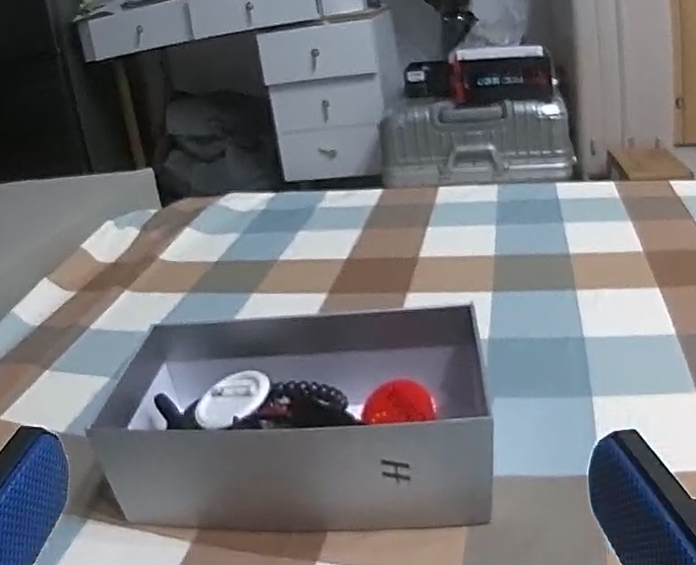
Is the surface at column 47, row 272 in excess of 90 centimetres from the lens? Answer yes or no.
no
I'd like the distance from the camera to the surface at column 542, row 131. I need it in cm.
140.6 centimetres
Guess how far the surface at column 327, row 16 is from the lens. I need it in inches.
64.5 inches
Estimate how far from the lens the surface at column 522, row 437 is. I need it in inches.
12.4 inches
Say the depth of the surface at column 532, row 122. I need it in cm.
140.2 centimetres
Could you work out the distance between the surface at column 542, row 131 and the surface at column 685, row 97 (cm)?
94.5 centimetres
